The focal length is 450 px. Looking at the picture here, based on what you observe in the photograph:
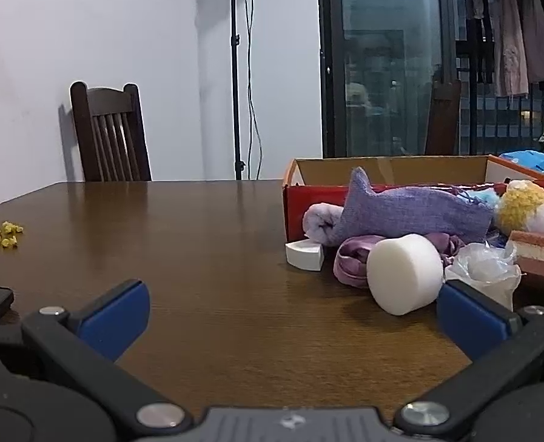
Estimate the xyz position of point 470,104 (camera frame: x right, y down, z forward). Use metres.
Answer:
(1.691, -0.967, 3.517)

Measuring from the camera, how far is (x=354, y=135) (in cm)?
224.2

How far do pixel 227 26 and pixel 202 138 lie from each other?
551 millimetres

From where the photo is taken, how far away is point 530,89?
3109 millimetres

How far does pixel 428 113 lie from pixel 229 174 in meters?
1.057

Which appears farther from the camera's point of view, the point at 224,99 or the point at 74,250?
the point at 224,99

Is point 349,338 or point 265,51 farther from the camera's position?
point 265,51

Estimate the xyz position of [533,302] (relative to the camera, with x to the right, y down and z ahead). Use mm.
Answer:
(215, 73, 330)

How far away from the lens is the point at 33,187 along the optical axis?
0.893 metres

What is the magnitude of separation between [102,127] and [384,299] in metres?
0.979

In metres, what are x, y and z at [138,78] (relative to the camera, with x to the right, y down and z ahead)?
(-0.449, -0.464, 1.416)

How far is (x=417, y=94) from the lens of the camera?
2163 millimetres

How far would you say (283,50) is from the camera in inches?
78.77

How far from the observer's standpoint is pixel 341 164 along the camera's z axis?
69.6cm

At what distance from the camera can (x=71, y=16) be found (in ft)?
3.179

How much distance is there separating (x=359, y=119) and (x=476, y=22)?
5.480 ft

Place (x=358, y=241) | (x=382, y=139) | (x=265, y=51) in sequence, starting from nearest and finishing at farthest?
(x=358, y=241)
(x=265, y=51)
(x=382, y=139)

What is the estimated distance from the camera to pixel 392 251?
331 millimetres

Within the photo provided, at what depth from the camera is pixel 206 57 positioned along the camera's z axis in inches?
80.40

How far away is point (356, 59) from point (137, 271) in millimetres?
1956

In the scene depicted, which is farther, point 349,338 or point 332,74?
point 332,74

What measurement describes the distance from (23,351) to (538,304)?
0.366 m

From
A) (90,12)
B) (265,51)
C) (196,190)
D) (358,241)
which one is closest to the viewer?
(358,241)
